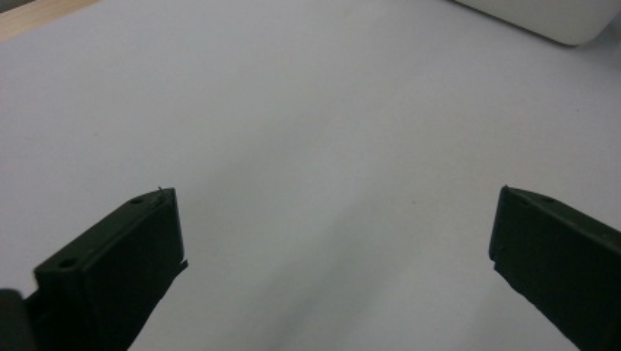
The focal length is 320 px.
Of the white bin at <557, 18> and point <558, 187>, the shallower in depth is point <558, 187>.
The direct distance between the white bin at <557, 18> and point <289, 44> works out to 22.7cm.
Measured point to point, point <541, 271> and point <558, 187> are 16.7cm apart.
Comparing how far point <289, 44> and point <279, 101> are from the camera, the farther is point <289, 44>.
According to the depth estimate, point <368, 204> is 19.8cm from the camera.
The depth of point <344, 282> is 17.1cm.
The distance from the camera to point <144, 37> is 28.9cm.
